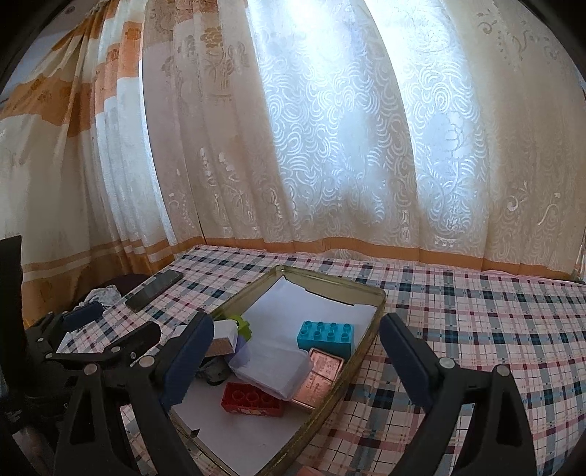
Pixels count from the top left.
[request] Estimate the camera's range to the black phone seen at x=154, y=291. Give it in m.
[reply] 0.444 metres
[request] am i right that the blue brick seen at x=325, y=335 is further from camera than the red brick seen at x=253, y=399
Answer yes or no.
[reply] yes
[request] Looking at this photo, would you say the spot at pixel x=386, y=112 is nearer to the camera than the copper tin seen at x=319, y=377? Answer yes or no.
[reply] no
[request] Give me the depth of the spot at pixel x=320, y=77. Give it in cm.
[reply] 34.4 centimetres
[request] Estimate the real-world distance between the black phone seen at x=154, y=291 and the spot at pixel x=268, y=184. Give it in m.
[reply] 0.361 metres
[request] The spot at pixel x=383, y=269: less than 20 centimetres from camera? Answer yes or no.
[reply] no
